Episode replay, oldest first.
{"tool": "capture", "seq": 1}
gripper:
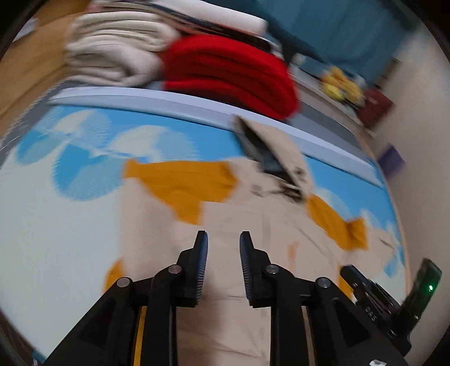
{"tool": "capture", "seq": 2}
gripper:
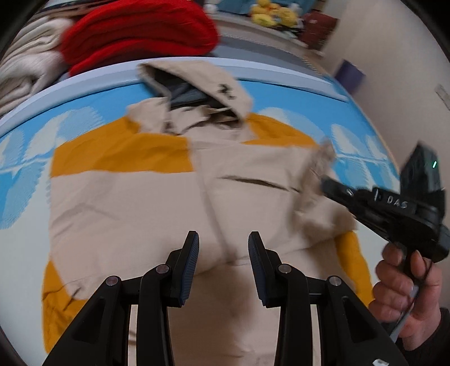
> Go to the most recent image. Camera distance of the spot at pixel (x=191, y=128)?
30.1cm.
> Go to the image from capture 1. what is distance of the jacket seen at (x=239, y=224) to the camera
35.4cm.
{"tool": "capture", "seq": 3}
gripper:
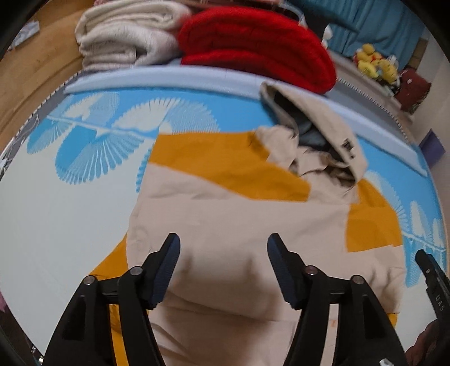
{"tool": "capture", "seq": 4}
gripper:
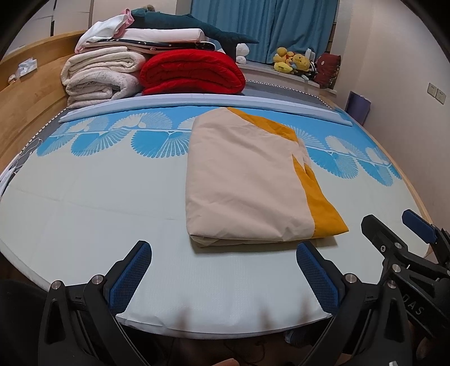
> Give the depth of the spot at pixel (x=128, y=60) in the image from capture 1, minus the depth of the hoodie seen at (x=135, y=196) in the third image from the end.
21.1cm.
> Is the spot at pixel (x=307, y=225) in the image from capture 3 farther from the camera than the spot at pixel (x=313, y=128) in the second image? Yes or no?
No.
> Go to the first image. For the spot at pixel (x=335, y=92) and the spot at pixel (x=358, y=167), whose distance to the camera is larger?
The spot at pixel (x=335, y=92).
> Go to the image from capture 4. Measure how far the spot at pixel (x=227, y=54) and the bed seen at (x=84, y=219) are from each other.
114.0cm.
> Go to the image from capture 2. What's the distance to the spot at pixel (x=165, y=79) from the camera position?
34.4cm.
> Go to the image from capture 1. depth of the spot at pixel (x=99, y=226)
27.6cm.
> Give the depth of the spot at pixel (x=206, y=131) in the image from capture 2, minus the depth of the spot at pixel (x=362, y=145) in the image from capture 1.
-69.0cm.
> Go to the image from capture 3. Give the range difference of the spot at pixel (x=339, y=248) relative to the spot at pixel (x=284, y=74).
-23.6cm.
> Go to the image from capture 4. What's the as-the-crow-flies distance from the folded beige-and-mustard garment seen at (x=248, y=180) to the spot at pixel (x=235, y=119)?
19.7cm.
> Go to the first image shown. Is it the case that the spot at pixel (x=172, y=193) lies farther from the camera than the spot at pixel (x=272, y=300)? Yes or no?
Yes.
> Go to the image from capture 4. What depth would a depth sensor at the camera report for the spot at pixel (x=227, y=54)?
85.0cm.
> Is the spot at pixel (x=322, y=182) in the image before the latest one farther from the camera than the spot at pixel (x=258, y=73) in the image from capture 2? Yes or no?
No.
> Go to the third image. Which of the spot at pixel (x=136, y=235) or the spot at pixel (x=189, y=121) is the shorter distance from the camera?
The spot at pixel (x=136, y=235).
